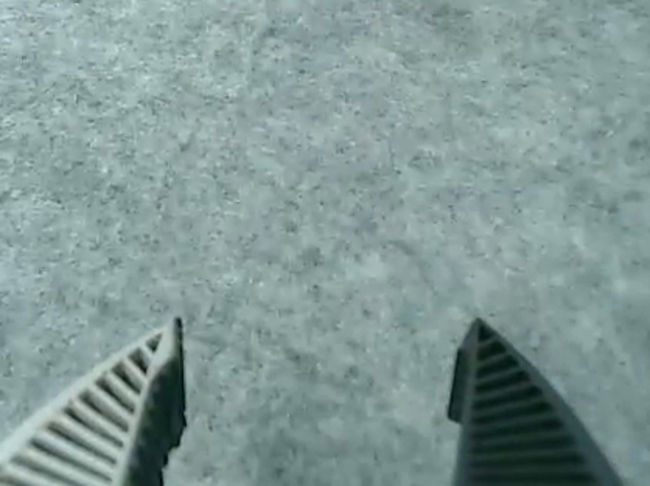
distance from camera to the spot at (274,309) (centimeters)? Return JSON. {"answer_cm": 16.9}
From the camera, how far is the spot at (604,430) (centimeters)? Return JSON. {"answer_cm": 17.3}
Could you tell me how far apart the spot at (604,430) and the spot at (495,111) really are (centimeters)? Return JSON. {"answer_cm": 8.7}
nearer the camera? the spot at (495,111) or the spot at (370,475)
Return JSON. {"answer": "spot at (370,475)"}
